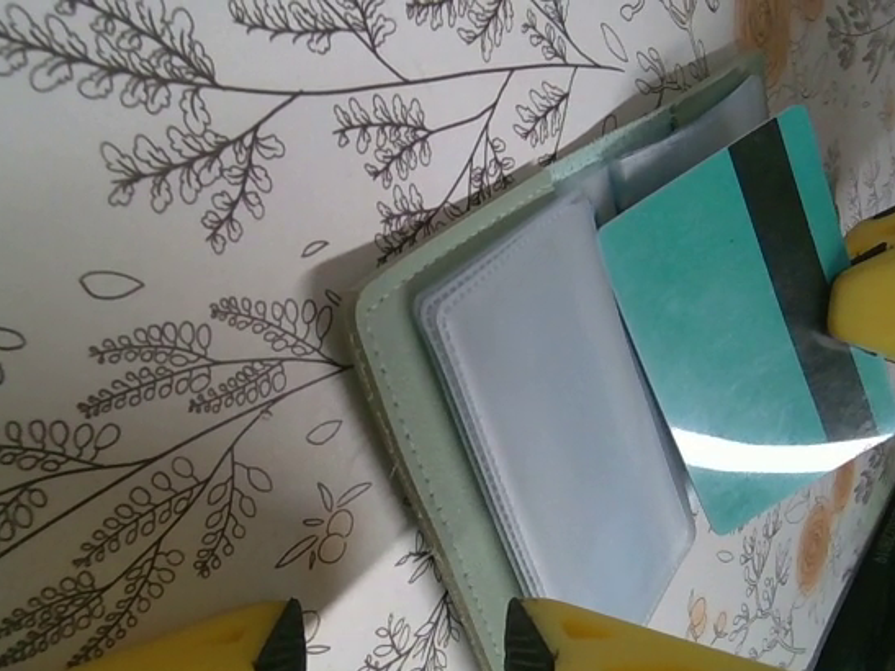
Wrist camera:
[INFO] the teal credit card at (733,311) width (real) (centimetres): 5
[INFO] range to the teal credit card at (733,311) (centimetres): 14
